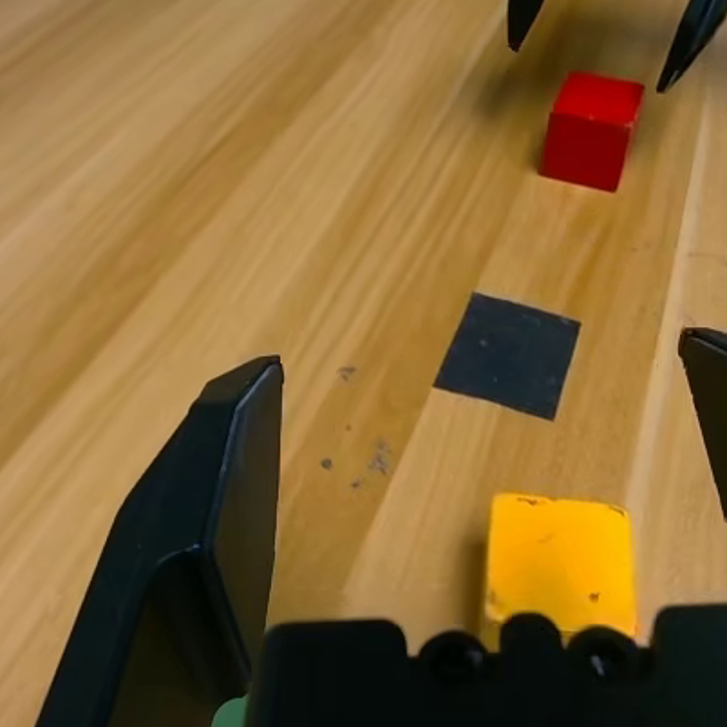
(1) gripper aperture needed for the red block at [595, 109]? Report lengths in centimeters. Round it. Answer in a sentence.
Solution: The red block at [595, 109] is roughly 4 cm across.
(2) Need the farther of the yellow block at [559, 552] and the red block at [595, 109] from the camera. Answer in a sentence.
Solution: Depth comparison of the yellow block at [559, 552] and the red block at [595, 109]: the farther is the red block.
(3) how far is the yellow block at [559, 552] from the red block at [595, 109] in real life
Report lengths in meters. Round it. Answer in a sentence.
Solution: The distance of the red block at [595, 109] from the yellow block at [559, 552] is about 0.23 m.
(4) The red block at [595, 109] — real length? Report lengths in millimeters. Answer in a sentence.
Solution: Measured end to end, the red block at [595, 109] is approximately 54 mm.
